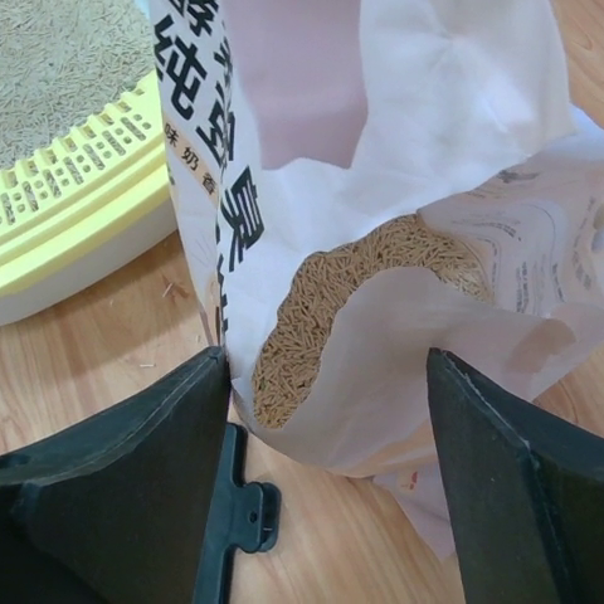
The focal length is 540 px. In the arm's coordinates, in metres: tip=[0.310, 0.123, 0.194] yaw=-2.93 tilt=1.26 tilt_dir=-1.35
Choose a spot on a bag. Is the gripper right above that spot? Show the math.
Bag: pixel (383, 160)
Where the gripper would land: (310, 364)
Gap right in the image ≈ 0.019 m
Gap up in the image ≈ 0.025 m
Image right, in the arm's axes = (cos(yaw), sin(yaw)) = (cos(-2.93), sin(-2.93)) = (-0.978, -0.210)
Image up, in the arm's axes = (-sin(yaw), cos(yaw)) = (0.210, -0.978)
Move = gap right · image right + gap up · image up = 0.019 · (-0.978, -0.210) + 0.025 · (0.210, -0.978) = (-0.013, -0.028) m
Target = tip + move = (0.310, 0.123) + (-0.013, -0.028) = (0.297, 0.095) m
Length of the move = √((-0.013)² + (-0.028)²) = 0.031 m
Lined up (within 0.02 m)? 0.031 ≥ 0.02, so no
